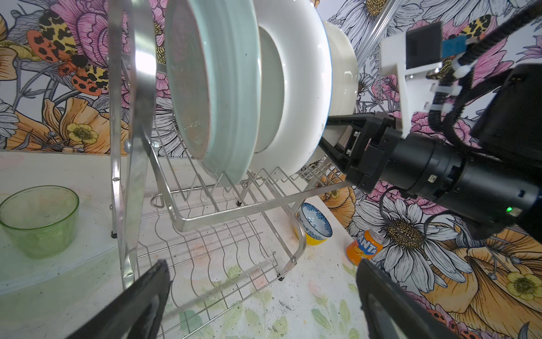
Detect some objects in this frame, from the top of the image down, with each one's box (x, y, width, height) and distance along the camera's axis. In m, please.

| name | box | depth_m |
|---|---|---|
| white plate | [249, 0, 83, 175] | 0.163 |
| white plate | [165, 0, 96, 184] | 0.126 |
| blue patterned bowl | [298, 203, 35, 42] | 0.622 |

